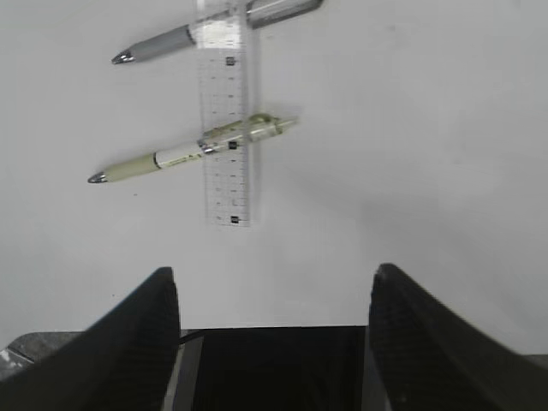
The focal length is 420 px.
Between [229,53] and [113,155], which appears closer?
[229,53]

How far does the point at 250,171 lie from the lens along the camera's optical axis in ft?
0.909

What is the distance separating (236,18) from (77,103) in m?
0.125

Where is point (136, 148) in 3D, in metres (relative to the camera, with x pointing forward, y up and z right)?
(0.286, 0.027, -0.094)

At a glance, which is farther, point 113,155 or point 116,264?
point 116,264

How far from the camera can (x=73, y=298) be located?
13.24 inches

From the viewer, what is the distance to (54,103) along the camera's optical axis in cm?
28.7

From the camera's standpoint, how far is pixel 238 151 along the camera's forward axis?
263 mm

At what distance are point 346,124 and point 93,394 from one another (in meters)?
0.216

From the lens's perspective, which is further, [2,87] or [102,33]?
[2,87]

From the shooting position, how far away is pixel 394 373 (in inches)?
3.98

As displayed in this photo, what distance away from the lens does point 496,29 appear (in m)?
0.229

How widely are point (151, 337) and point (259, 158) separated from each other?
0.185 metres

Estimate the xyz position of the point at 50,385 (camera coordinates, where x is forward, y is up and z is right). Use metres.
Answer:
(0.066, -0.031, -0.035)

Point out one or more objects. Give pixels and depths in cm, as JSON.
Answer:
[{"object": "ruler", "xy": [226, 128], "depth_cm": 26.2}]

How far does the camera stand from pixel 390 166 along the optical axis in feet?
0.853

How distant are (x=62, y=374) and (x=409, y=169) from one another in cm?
22.6

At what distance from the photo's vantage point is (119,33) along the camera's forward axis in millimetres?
265
